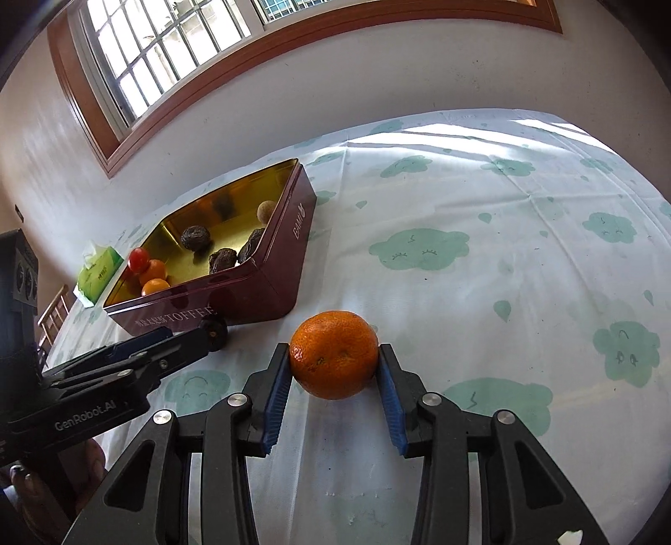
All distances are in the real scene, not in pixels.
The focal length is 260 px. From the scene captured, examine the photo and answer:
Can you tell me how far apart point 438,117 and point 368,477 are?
0.494 metres

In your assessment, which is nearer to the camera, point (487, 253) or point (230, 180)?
point (487, 253)

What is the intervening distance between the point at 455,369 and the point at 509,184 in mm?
191

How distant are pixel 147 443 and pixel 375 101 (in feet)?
2.124

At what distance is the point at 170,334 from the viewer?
17.8 cm

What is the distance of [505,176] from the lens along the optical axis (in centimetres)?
20.1

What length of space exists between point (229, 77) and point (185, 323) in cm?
61.0

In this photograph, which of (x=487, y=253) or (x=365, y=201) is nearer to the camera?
(x=487, y=253)

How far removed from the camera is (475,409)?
96mm

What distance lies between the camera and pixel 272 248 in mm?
161

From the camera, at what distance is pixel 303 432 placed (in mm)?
117

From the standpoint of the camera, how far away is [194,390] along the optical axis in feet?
0.511

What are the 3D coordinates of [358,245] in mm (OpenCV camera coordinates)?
(19, -31, 198)

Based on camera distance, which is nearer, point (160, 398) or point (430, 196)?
point (160, 398)

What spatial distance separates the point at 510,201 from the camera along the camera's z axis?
0.176 m

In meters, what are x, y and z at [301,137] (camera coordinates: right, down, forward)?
(-0.082, -0.371, 0.566)

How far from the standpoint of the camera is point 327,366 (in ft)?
0.330
